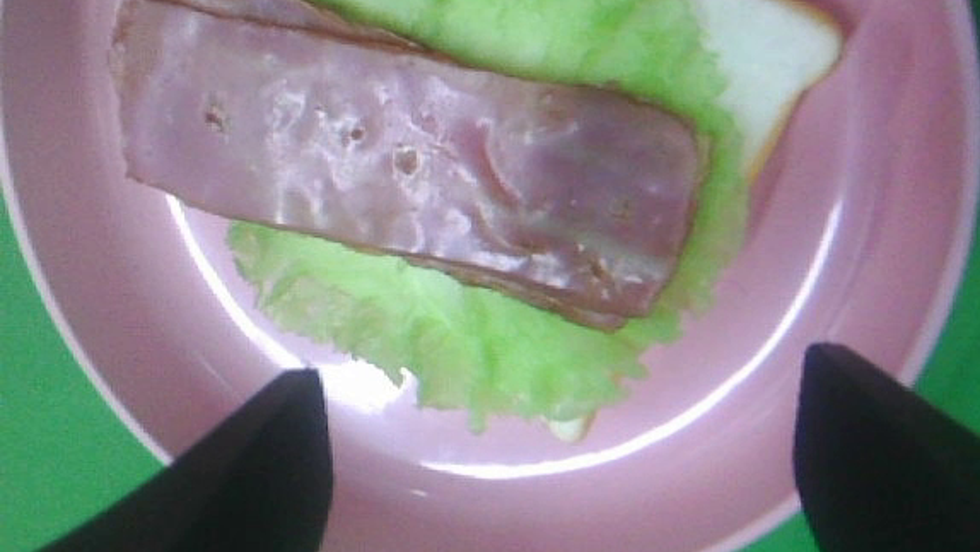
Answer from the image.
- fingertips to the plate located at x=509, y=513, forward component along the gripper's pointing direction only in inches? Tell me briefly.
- 2.8 inches along the approach axis.
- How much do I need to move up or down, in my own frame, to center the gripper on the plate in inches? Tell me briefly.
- Go 3.1 inches down.
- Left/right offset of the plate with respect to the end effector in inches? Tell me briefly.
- Just about 0.3 inches to the left.
